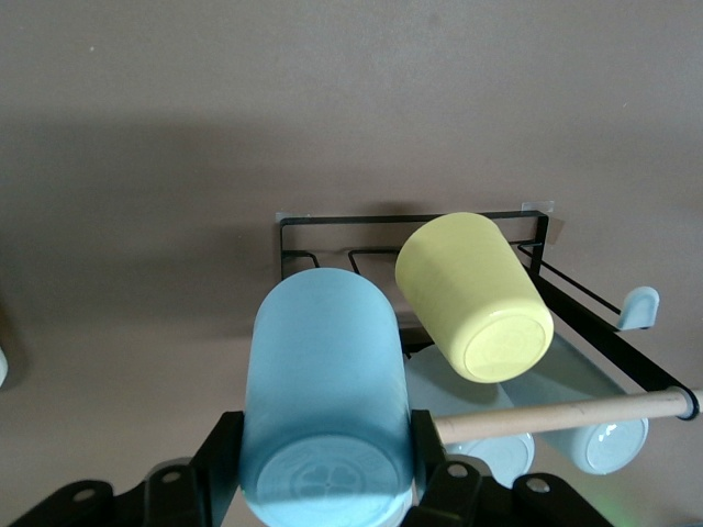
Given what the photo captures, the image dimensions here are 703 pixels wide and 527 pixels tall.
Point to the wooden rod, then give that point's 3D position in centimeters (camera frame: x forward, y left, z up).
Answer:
(548, 417), at (22.4, -10.3, -7.9)

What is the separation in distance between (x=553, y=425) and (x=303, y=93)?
265mm

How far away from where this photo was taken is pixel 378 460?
0.128m

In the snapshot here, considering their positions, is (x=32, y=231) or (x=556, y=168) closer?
(x=32, y=231)

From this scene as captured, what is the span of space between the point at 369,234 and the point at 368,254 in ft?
0.058

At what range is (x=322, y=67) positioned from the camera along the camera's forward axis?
0.983ft

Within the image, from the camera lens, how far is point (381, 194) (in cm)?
34.5

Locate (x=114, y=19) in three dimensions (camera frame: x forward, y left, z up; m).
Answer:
(0.266, 0.151, 0.157)

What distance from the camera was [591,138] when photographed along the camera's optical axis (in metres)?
0.361

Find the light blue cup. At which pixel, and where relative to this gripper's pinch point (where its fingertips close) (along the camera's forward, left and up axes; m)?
(326, 401), offset (-0.031, -0.002, 0.021)

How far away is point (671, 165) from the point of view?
0.386m

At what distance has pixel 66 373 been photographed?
13.98 inches

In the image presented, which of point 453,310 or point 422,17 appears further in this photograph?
point 422,17

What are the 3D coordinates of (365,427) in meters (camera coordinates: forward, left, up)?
(0.128, -0.003, -0.048)

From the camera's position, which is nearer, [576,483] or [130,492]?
[130,492]

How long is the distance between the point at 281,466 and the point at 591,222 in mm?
375

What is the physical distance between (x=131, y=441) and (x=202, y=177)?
261mm

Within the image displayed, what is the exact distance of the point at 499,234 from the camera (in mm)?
268

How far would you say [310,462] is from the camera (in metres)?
0.127
